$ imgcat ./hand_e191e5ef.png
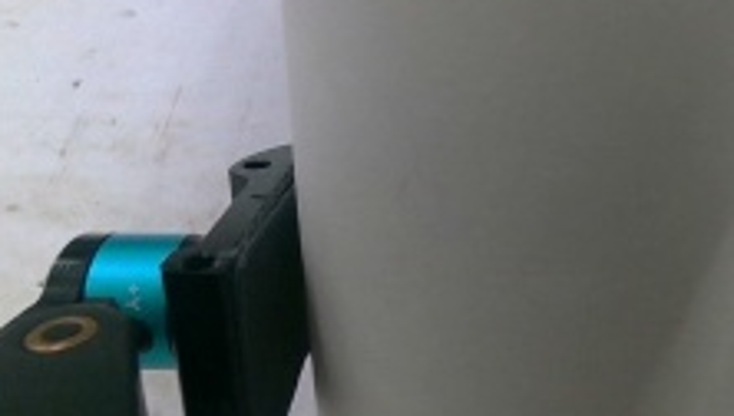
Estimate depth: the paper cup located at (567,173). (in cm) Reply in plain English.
It's about 6.0 cm away.

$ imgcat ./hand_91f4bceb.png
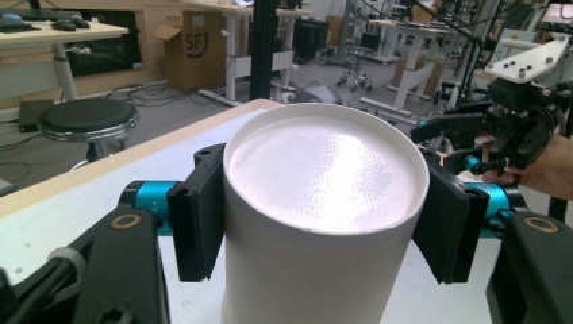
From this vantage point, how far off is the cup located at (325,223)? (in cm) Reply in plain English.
It's roughly 7.3 cm from the lens.

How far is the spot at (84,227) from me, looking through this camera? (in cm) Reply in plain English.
Approximately 32.8 cm.

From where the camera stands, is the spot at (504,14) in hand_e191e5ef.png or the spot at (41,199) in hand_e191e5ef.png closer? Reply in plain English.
Going with the spot at (504,14) in hand_e191e5ef.png.

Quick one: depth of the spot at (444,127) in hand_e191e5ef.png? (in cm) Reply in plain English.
It's roughly 6.1 cm from the lens.

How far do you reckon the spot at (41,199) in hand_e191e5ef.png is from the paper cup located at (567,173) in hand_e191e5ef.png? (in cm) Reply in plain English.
That's roughly 19.1 cm.

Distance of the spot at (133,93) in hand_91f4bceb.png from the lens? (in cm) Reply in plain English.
Around 242.2 cm.

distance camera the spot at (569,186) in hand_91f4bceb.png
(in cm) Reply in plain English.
The depth is 30.3 cm.

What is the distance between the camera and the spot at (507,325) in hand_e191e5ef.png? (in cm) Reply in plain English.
6.8 cm, roughly.

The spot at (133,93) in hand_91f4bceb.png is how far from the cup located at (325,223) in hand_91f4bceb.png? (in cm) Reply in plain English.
Estimated: 273.9 cm.

